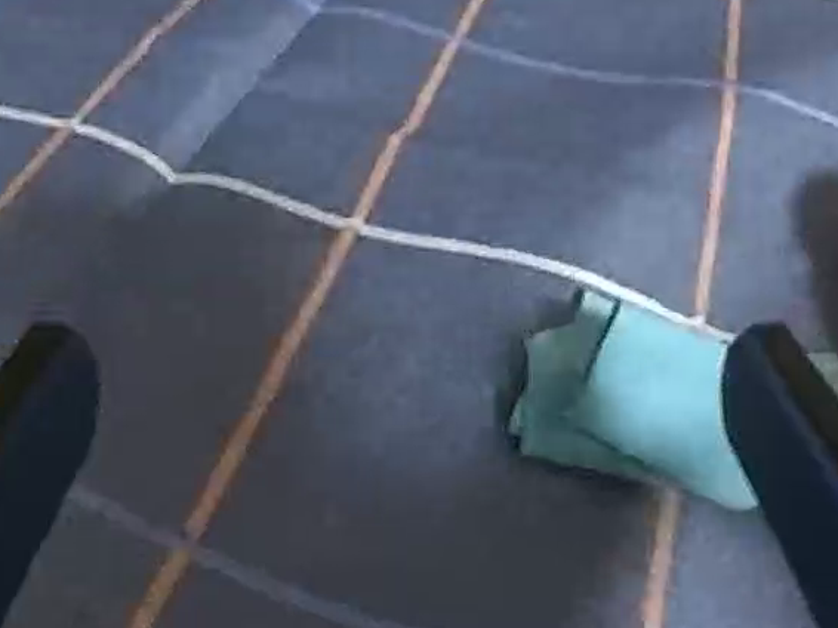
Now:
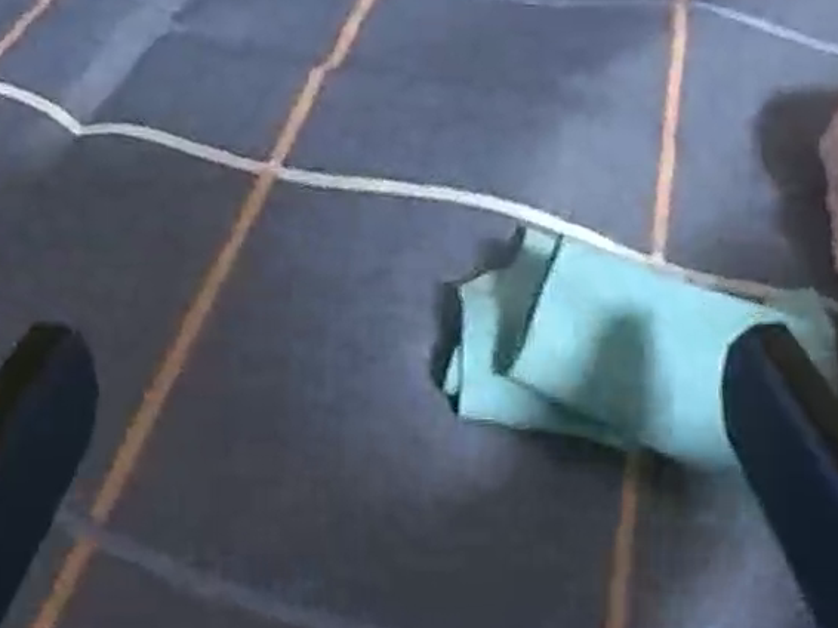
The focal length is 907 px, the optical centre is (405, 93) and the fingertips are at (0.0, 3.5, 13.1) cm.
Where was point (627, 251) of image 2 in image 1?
[672, 313]
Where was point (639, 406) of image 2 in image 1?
[678, 451]
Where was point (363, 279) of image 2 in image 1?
[438, 329]
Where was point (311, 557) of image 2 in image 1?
[370, 570]
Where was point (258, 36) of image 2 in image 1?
[338, 98]
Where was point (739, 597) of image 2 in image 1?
[760, 619]
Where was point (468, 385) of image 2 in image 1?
[529, 428]
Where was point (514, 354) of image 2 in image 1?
[571, 402]
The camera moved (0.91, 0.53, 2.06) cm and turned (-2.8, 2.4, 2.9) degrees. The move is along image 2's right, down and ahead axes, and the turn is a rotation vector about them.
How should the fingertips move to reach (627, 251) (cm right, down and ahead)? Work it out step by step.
Same point in image 1: (672, 313)
Lens distortion: too large to triangulate
Depth by eye ~ 18.4 cm
Right of the camera = (x - centre x) * depth / focal length = (627 - 405) * 18.4 / 907 = 4.5 cm
Down from the camera = (y - centre y) * depth / focal length = (251 - 93) * 18.4 / 907 = 3.2 cm
From the fingertips = (right, down, depth) - fingertips = (4.5, 3.2, 18.4) - (0.0, 3.5, 13.1) = (4.5, -0.3, 5.3) cm
Would the fingertips close on that exact spot? no
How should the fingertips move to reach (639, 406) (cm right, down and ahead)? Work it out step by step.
Same point in image 1: (678, 451)
Lens distortion: too large to triangulate
Depth by eye ~ 14.0 cm
Right of the camera ~ 3.9 cm
Down from the camera ~ 5.2 cm
From the fingertips = (right, down, depth) - fingertips = (3.9, 5.2, 14.0) - (0.0, 3.5, 13.1) = (3.9, 1.7, 0.9) cm
Would the fingertips close on that exact spot? no
